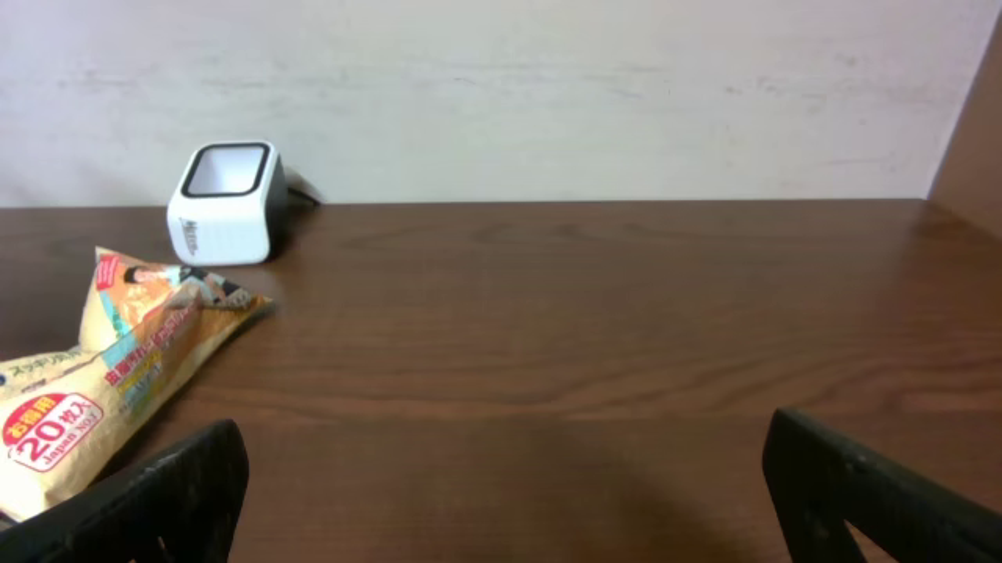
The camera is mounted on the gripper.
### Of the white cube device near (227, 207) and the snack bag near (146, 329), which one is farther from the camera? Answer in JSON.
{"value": "white cube device"}

